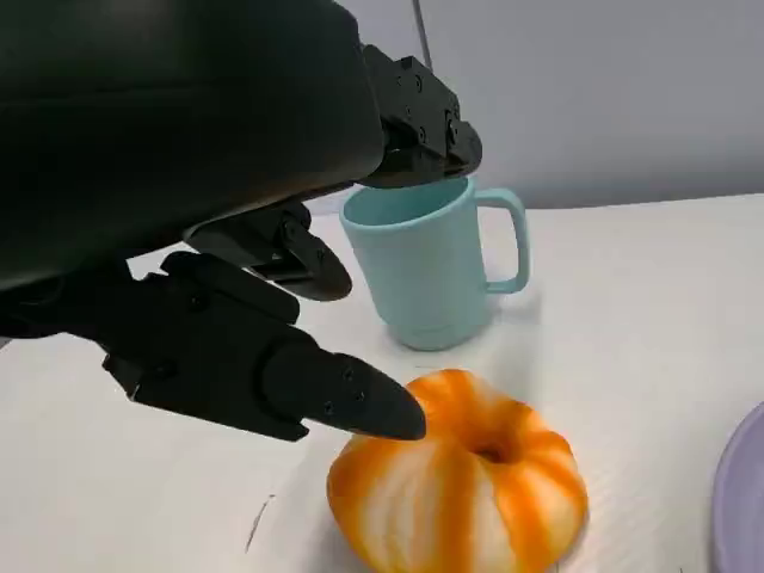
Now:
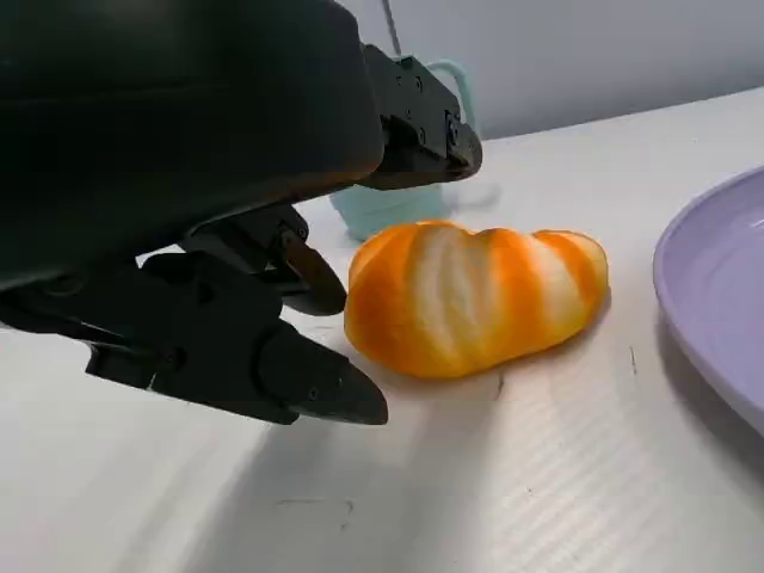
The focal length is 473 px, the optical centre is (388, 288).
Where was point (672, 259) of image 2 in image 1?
[731, 494]
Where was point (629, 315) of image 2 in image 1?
[679, 521]
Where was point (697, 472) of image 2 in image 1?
out of view
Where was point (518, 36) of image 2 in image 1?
[569, 109]
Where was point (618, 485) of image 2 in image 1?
out of view
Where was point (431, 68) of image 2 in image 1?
[489, 200]
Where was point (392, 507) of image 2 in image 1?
out of view
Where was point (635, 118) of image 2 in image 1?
[684, 208]
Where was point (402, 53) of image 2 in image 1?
hidden
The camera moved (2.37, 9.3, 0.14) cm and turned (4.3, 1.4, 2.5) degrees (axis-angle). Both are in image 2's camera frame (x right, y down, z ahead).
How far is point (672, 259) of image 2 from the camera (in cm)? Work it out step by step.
Match in image 1: (731, 494)
Lens distortion: small
Without the rotation = (731, 494) rotated by (-4.3, -1.4, -2.5) degrees = (735, 518)
Parallax in y = 518 - 259 = 259 px
Pixels from centre = 518 - 288 = 230 px
Depth = (focal length * move down - pixels from centre * move ahead) / parallax = (473 * 9.3 - 230 * 0.14) / 259 = (4398.9 - 32.2) / 259 = 4366.7 / 259 = 16.9 cm
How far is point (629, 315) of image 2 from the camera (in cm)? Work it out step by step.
Match in image 1: (679, 521)
Lens distortion: small
Without the rotation = (679, 521) rotated by (-4.3, -1.4, -2.5) degrees = (685, 550)
Parallax in y = 550 - 315 = 235 px
Pixels from centre = 550 - 288 = 262 px
Depth = (focal length * move down - pixels from centre * move ahead) / parallax = (473 * 9.3 - 262 * 0.14) / 235 = (4398.9 - 36.68) / 235 = 4362.22 / 235 = 18.6 cm
